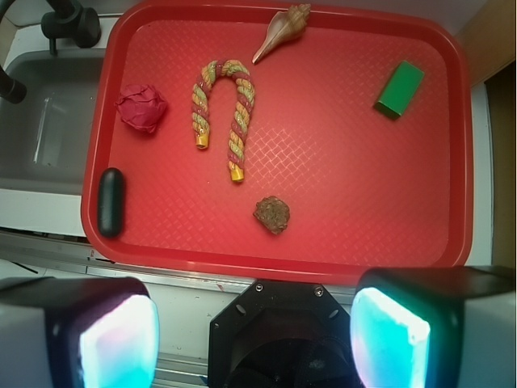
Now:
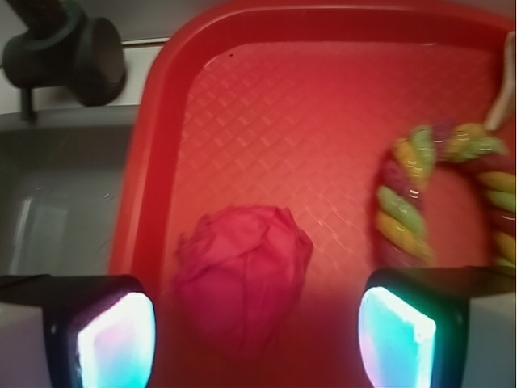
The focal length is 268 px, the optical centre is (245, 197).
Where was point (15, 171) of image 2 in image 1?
[40, 83]
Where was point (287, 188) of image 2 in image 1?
[165, 85]
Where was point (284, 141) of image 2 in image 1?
[166, 66]
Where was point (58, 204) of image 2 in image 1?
[65, 100]
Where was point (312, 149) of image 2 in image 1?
[176, 69]
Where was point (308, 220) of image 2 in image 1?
[171, 97]
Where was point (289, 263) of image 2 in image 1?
[150, 100]
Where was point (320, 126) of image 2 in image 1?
[181, 60]
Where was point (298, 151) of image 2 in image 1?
[171, 70]
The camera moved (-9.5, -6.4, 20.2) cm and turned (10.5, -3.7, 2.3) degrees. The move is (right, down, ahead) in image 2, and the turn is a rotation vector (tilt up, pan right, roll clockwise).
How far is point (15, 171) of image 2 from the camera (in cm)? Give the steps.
Same point in image 1: (40, 83)
Lens distortion: too large to triangulate
Depth ≈ 19.5 cm
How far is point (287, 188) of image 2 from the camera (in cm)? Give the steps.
Same point in image 1: (165, 85)
Lens distortion: small
Without the rotation = (165, 85) rotated by (-10.5, 3.7, -2.3) degrees = (184, 143)
Disparity in x = 184 − 287 = -103 px
Pixels from centre = 184 − 245 = -61 px
Depth = (focal length × move right − pixels from centre × move ahead) ÷ disparity = (268 × (-9.5) − (-61) × 20.2) ÷ (-103) = (-2546 − (-1232.2)) ÷ (-103) = -1313.8 ÷ (-103) = 12.8 cm
